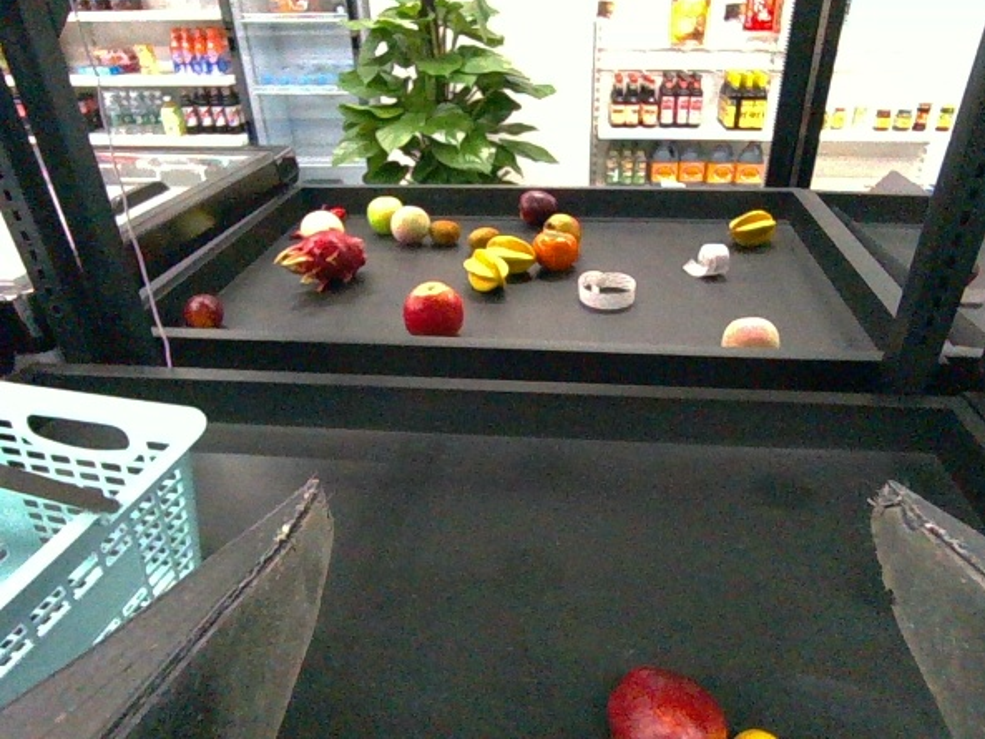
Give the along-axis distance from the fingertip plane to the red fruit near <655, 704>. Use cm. It's 20.5 centimeters.
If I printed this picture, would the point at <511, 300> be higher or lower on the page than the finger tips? In the picture, the point at <511, 300> appears higher than the finger tips.
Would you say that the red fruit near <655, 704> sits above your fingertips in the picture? No.
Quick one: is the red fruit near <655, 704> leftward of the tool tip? no
